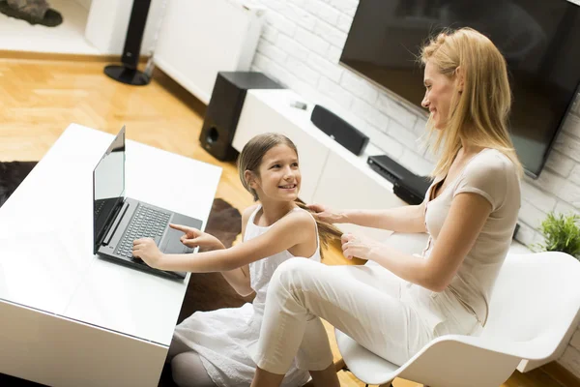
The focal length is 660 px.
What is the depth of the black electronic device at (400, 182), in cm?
300.8
